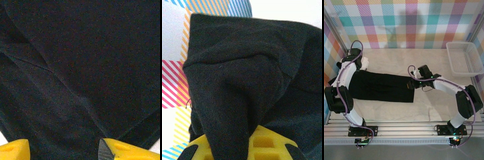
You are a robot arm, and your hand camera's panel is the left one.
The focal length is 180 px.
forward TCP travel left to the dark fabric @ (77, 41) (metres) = 0.127
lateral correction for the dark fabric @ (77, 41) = right
